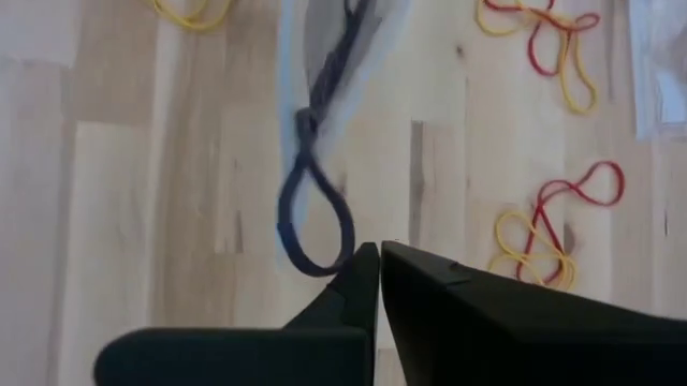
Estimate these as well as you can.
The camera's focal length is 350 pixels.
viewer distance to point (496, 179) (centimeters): 26.9
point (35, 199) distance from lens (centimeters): 21.1
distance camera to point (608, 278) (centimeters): 28.3
